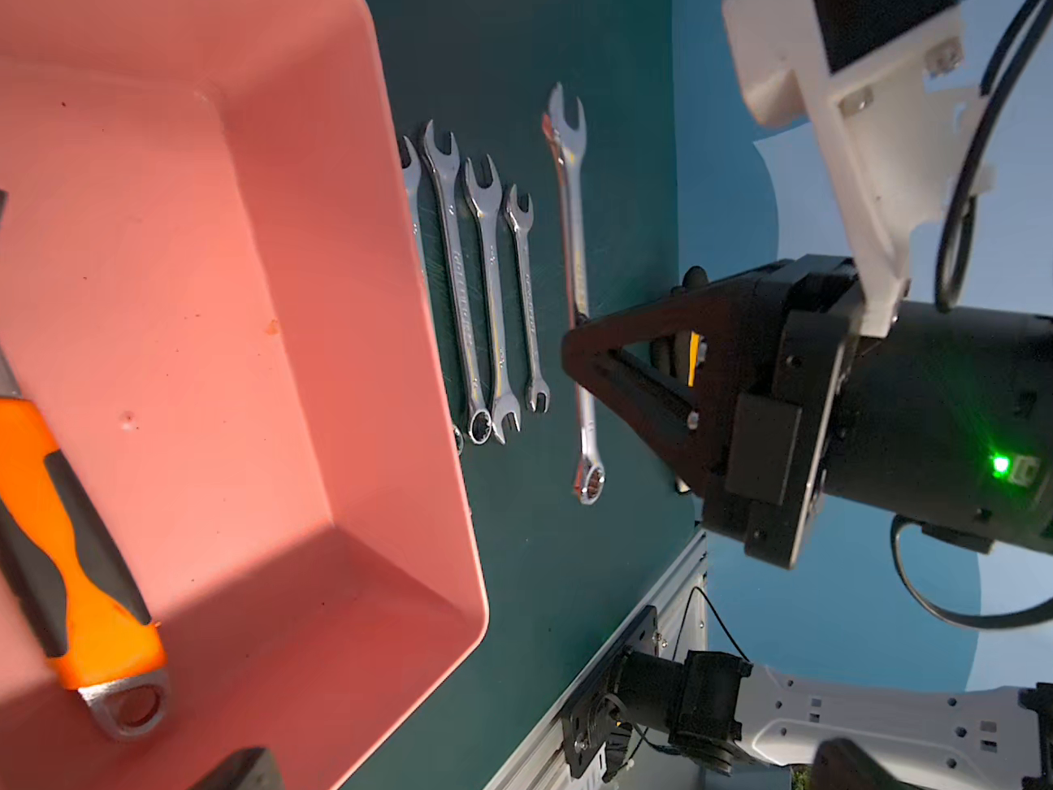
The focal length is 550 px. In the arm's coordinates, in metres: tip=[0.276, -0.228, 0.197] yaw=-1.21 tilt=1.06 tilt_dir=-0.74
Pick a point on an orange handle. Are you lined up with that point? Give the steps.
Orange handle: pixel (67, 575)
Going straight down, the gripper lands at: (127, 560)
Error right in the picture ≈ -0.017 m
Error up in the picture ≈ 0.001 m
Picture right, in the arm's axes = (cos(yaw), sin(yaw)) = (cos(-1.21), sin(-1.21)) = (0.353, -0.936)
Picture up, in the arm's axes = (-sin(yaw), cos(yaw)) = (0.936, 0.353)
Move = error right × picture right + error up × picture up = -0.017 × (0.353, -0.936) + 0.001 × (0.936, 0.353) = (-0.005, 0.016) m
Goal = tip + move = (0.276, -0.228) + (-0.005, 0.016) = (0.271, -0.212) m
Distance to move = √((-0.005)² + 0.016²) = 0.017 m
Lined up (within 0.02 m)? 0.017 < 0.02, so yes
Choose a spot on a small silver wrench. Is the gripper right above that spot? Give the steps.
Small silver wrench: pixel (517, 215)
Going straight down, the gripper lands at: (127, 560)
Error right in the picture ≈ 0.233 m
Error up in the picture ≈ 0.162 m
Picture right, in the arm's axes = (cos(yaw), sin(yaw)) = (cos(-1.21), sin(-1.21)) = (0.353, -0.936)
Picture up, in the arm's axes = (-sin(yaw), cos(yaw)) = (0.936, 0.353)
Move = error right × picture right + error up × picture up = 0.233 × (0.353, -0.936) + 0.162 × (0.936, 0.353) = (0.234, -0.161) m
Goal = tip + move = (0.276, -0.228) + (0.234, -0.161) = (0.510, -0.389) m
Distance to move = √(0.234² + (-0.161)²) = 0.284 m
Lined up (within 0.02 m)? 0.284 ≥ 0.02, so no
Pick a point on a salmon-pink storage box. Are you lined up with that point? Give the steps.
Salmon-pink storage box: pixel (132, 67)
Going straight down, the gripper lands at: (127, 560)
Error right in the picture ≈ 0.007 m
Error up in the picture ≈ 0.155 m
Picture right, in the arm's axes = (cos(yaw), sin(yaw)) = (cos(-1.21), sin(-1.21)) = (0.353, -0.936)
Picture up, in the arm's axes = (-sin(yaw), cos(yaw)) = (0.936, 0.353)
Move = error right × picture right + error up × picture up = 0.007 × (0.353, -0.936) + 0.155 × (0.936, 0.353) = (0.148, 0.048) m
Goal = tip + move = (0.276, -0.228) + (0.148, 0.048) = (0.424, -0.180) m
Distance to move = √(0.148² + 0.048²) = 0.156 m
Lined up (within 0.02 m)? 0.156 ≥ 0.02, so no
